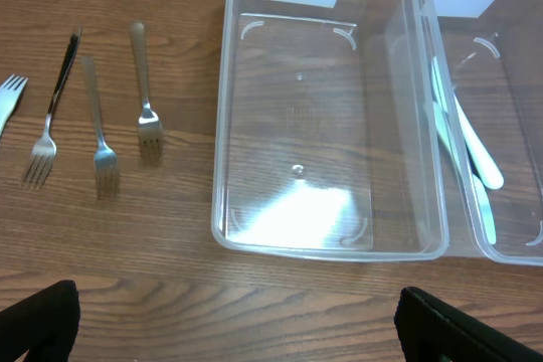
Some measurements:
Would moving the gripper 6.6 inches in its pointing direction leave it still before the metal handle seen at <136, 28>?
Yes
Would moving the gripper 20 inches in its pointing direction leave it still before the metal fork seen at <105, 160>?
No
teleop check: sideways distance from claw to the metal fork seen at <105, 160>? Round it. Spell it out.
Six inches left
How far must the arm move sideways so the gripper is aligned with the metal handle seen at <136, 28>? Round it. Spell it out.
Five inches left
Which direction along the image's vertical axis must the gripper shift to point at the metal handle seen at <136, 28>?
Up
